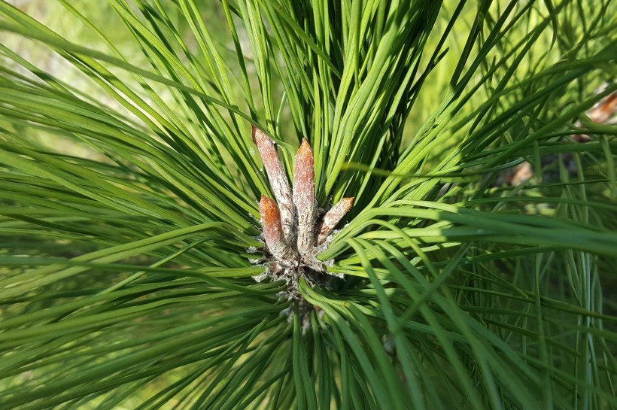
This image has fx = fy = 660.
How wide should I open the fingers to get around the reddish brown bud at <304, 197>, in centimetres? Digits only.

0.6

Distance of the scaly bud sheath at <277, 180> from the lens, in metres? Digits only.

0.182

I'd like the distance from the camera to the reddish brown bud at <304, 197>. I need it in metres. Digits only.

0.175

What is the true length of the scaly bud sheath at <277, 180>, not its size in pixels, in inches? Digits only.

1.3

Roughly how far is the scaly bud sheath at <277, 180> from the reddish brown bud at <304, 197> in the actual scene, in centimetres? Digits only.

1.2

